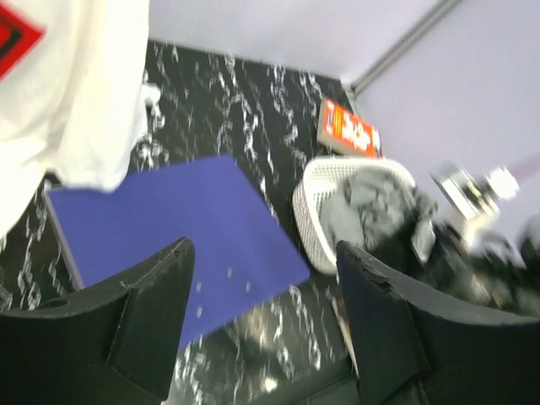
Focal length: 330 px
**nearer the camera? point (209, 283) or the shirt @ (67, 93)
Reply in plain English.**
Point (209, 283) and the shirt @ (67, 93) differ in depth, and the closer of them is the shirt @ (67, 93).

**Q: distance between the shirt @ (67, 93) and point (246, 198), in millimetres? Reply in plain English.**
The direct distance between the shirt @ (67, 93) and point (246, 198) works out to 328 mm.

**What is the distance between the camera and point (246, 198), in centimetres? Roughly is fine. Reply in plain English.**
In this image, the depth of point (246, 198) is roughly 59 cm.

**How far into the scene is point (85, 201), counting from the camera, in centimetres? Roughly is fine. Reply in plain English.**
The distance from the camera to point (85, 201) is 47 cm.

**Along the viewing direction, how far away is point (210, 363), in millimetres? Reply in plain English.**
The range from the camera to point (210, 363) is 492 mm.

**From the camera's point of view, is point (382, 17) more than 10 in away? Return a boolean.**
true

